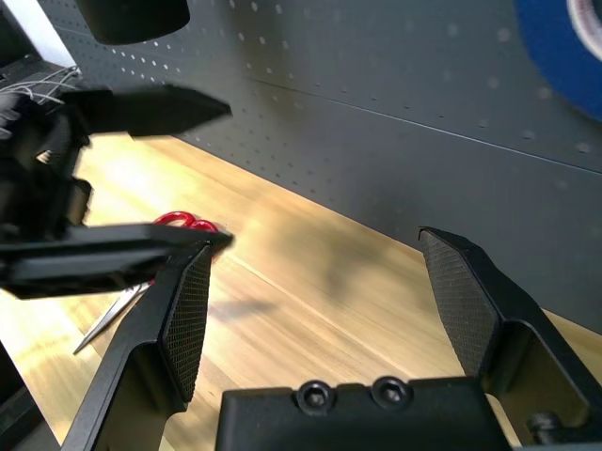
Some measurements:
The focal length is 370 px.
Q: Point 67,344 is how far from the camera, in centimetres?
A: 33.8 centimetres
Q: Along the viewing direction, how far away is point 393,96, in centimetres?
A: 26.8 centimetres
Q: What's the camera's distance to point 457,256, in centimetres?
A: 10.1 centimetres
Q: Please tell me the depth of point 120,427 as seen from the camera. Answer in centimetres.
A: 7.0 centimetres
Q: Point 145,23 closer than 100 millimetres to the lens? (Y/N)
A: N
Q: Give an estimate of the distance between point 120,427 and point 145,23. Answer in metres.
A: 0.231 metres
